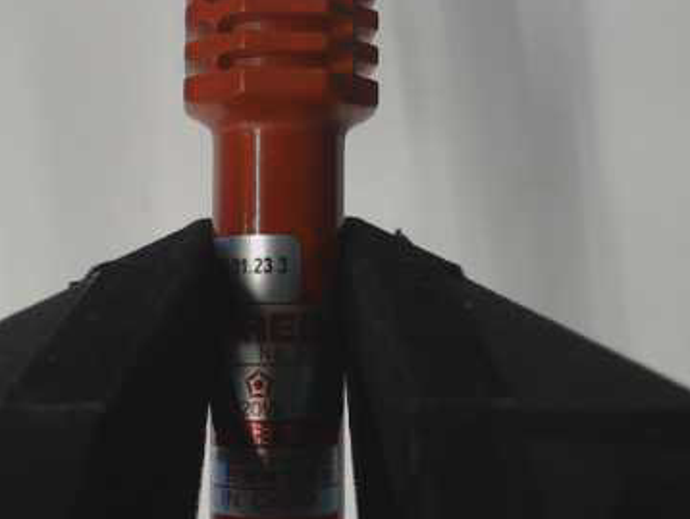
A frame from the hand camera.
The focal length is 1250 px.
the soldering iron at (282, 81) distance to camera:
0.148 meters.
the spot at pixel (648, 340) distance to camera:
0.224 meters.
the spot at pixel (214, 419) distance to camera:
0.151 meters.
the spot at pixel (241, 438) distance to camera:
0.149 meters.
